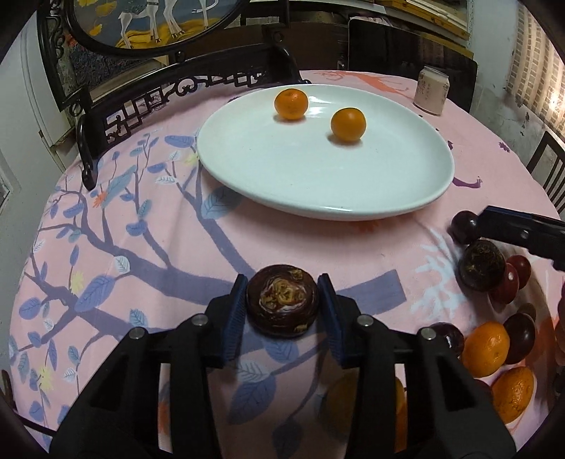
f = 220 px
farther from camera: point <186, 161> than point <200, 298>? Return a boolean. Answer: True
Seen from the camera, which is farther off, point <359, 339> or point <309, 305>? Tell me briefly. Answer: Farther: point <309, 305>
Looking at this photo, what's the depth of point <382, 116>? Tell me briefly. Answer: Approximately 9.5 inches.
